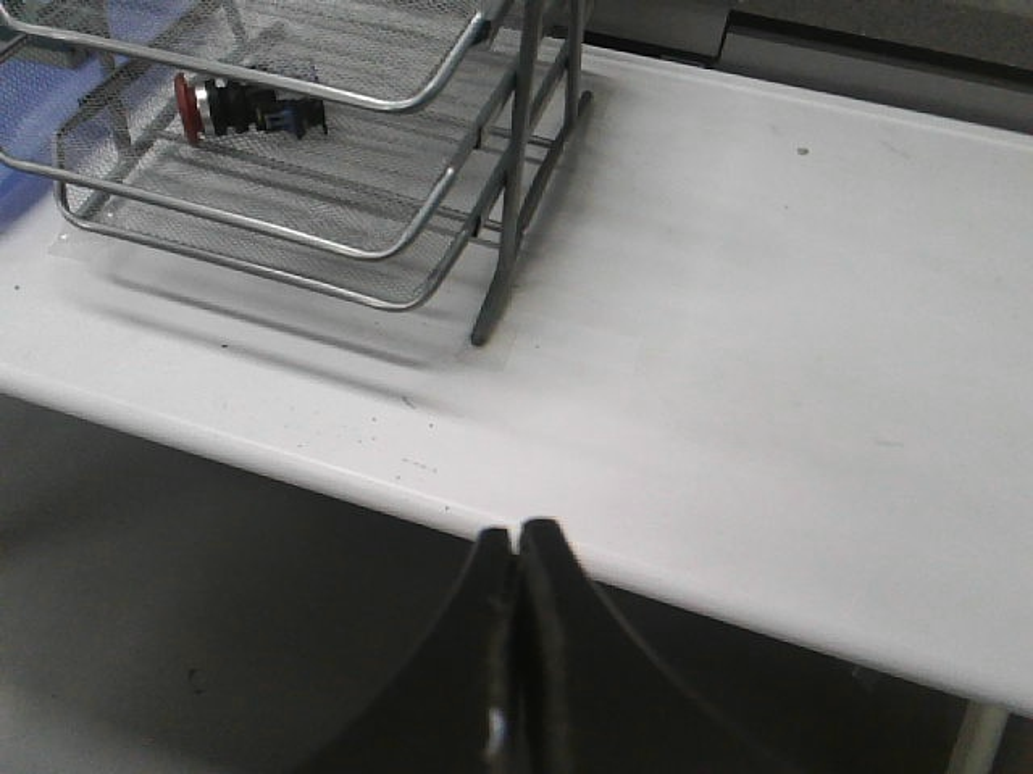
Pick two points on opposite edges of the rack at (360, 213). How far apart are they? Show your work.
Real size ≈ 31.7 cm
Opposite edges: (31, 171), (551, 171)
Size in pixels = 551 − 31 = 520 px
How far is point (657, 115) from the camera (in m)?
0.641
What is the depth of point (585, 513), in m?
0.417
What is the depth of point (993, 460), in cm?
45.0
